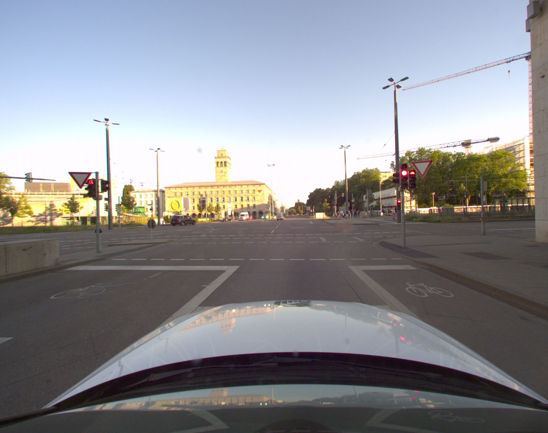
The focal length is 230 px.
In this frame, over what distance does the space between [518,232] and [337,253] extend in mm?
13114

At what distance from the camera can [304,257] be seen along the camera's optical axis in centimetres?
799

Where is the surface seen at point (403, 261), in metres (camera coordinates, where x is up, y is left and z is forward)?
(-1.41, -4.17, 6.99)

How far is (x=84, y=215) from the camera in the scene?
63497mm

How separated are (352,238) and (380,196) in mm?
62574

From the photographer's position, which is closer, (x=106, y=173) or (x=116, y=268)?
(x=116, y=268)

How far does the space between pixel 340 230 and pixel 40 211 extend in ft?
268

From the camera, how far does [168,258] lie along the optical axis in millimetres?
8511

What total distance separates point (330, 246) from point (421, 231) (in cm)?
910

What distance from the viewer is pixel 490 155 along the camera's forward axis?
60.5 m

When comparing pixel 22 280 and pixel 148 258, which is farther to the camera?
pixel 148 258

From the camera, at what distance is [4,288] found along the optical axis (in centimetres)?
534

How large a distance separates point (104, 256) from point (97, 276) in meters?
3.72

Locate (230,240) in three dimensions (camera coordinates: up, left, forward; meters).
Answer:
(-1.41, 2.52, 13.55)

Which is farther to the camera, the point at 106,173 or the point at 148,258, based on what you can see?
the point at 106,173

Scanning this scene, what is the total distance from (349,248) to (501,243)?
21.0 ft

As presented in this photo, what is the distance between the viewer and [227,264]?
7.23 meters

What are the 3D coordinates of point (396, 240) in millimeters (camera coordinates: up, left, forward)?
(-1284, -6650, 11792)

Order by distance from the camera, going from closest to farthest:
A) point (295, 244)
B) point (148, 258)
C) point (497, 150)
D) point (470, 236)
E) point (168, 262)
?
point (168, 262)
point (148, 258)
point (295, 244)
point (470, 236)
point (497, 150)

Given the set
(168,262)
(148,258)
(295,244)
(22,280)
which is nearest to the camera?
(22,280)

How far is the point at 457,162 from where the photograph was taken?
219ft

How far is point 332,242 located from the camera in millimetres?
11807

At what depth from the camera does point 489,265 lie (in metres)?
5.69
